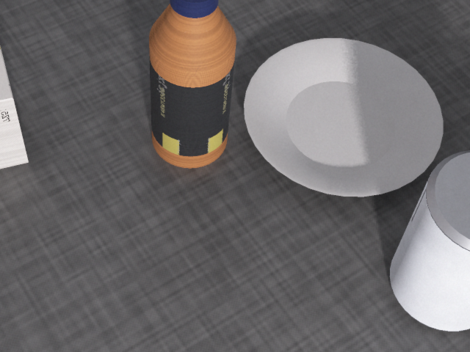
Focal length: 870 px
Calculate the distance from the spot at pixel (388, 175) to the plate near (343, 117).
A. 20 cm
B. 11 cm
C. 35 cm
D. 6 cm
D
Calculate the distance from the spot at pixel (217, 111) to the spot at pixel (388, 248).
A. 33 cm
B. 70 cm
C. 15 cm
C
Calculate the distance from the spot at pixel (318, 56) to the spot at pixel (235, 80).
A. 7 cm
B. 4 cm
A
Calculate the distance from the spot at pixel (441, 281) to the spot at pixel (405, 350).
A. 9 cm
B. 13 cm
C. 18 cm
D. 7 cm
D
